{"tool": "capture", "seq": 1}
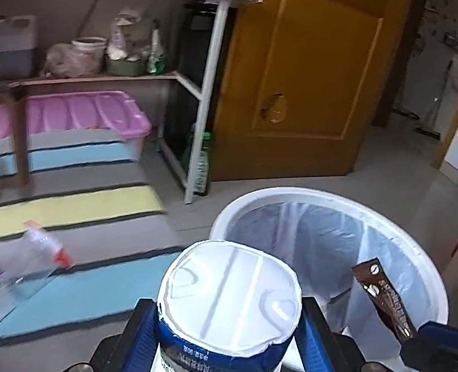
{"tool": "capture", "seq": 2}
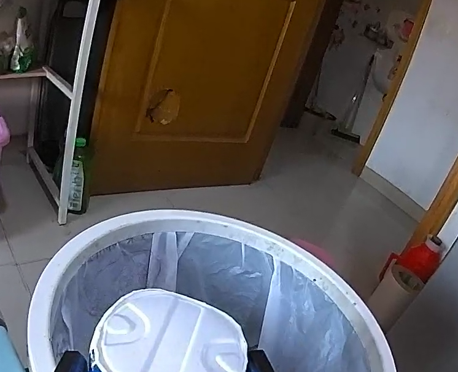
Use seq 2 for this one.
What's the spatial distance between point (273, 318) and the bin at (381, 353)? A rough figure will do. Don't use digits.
eleven centimetres
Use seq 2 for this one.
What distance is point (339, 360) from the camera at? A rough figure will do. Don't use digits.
twenty-six centimetres
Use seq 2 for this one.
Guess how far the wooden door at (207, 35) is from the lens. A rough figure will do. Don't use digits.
one hundred sixteen centimetres
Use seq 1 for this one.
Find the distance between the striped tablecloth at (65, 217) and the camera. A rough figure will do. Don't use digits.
twenty-eight centimetres
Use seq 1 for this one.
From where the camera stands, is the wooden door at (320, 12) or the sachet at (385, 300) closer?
the sachet
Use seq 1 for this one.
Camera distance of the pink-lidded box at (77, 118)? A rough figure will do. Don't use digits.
ninety-one centimetres
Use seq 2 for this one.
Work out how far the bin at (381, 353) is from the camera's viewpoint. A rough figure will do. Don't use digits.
twenty-three centimetres
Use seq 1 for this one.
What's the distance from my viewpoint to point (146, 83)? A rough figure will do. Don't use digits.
one hundred twenty-nine centimetres
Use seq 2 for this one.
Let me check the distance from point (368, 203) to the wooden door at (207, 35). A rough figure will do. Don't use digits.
one hundred forty-three centimetres
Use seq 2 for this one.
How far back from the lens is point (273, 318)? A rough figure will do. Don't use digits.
thirty-one centimetres
